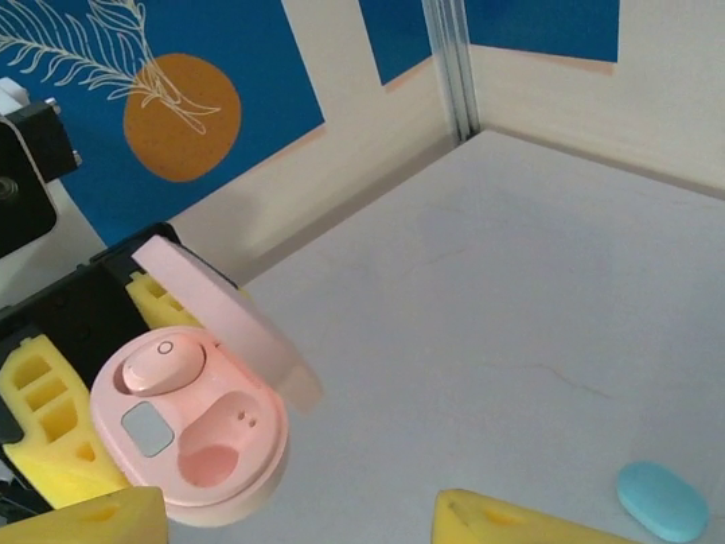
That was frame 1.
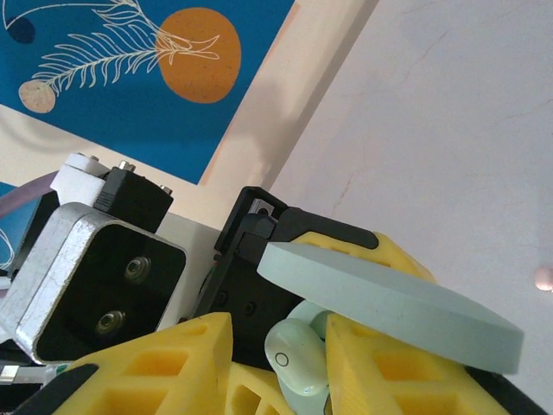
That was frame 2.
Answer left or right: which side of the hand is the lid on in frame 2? right
